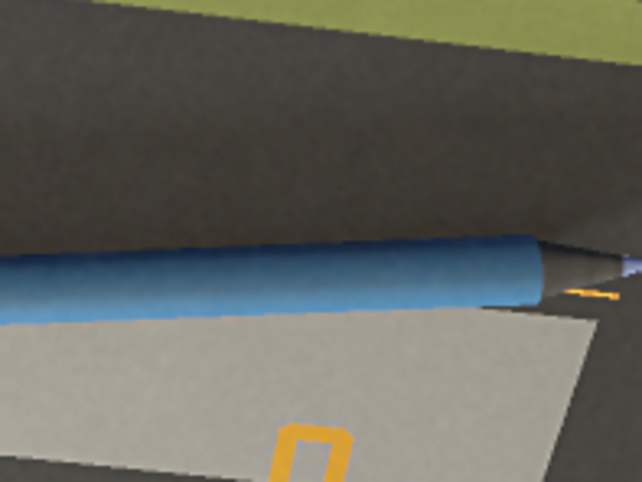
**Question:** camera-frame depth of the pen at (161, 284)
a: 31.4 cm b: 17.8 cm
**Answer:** b

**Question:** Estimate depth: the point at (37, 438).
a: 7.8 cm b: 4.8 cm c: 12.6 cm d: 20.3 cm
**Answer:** d

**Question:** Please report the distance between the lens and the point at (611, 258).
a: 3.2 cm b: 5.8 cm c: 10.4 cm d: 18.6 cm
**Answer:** d

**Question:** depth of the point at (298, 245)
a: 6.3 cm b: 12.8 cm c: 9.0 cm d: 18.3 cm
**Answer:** d

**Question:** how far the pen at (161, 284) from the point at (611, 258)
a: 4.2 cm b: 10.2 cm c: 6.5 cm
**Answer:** c

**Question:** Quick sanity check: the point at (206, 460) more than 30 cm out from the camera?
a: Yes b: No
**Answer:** b

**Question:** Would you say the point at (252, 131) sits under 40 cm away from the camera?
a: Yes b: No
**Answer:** a

